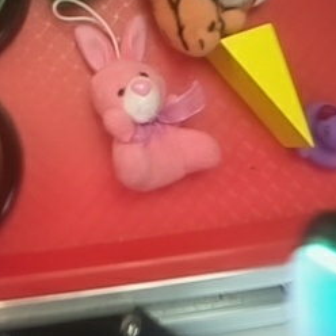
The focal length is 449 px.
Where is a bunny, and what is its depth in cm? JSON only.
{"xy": [147, 115], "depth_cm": 19.3}
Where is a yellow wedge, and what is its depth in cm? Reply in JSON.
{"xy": [264, 79], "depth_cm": 20.2}
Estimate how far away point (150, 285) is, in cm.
21.3
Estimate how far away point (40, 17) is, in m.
0.23
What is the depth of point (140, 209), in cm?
22.5
